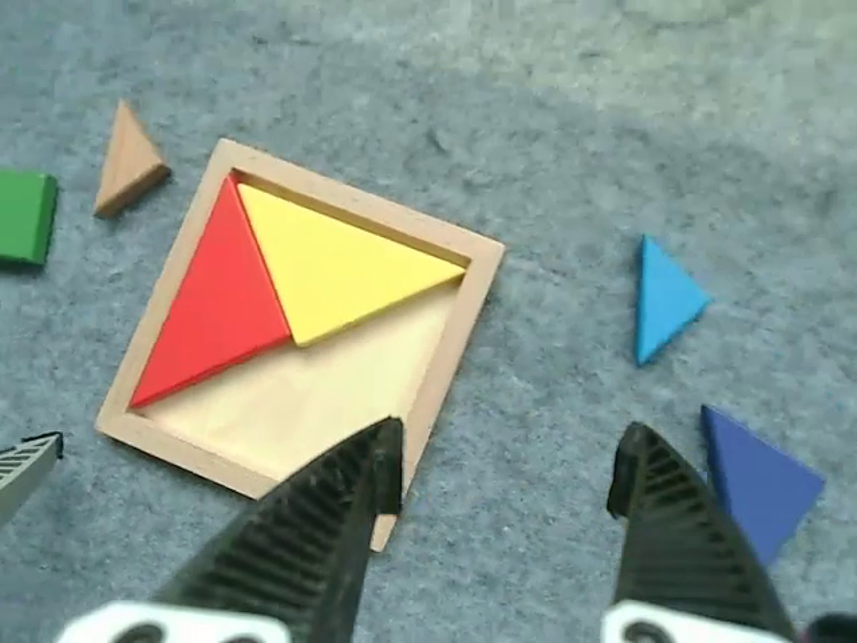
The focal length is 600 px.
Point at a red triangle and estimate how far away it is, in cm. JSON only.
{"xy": [224, 318], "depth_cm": 22.9}
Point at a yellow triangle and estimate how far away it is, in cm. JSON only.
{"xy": [338, 273], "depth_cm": 22.6}
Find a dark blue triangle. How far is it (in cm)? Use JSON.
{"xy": [766, 489], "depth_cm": 20.6}
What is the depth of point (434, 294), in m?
0.23
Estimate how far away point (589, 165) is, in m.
0.23
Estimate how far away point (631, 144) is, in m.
0.23
